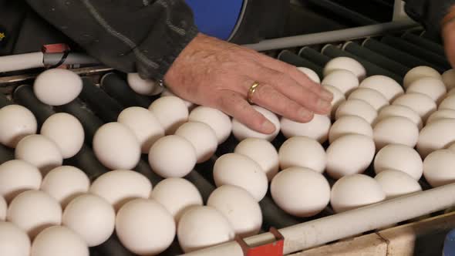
nearer the camera? the egg on conveyor seen at x=121, y=186 or the point at x=119, y=52 The egg on conveyor seen at x=121, y=186.
Does the point at x=61, y=105 sit beyond the 40 centimeters mark from the camera? True or false? True.
Length of the straight line joining the egg on conveyor seen at x=121, y=186 and the point at x=119, y=52? Approximately 22.6 centimeters.
How far back from the lens is the point at x=376, y=154? Approximately 94.5 centimeters.
depth from camera for the point at x=68, y=155 Approximately 93.8 centimeters.
